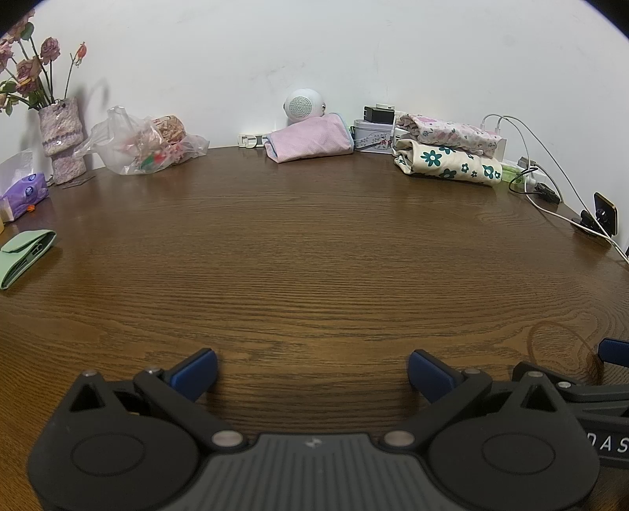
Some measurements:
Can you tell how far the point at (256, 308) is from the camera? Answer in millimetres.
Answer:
193
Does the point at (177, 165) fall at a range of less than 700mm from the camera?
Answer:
yes
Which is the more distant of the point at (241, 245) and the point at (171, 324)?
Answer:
point at (241, 245)
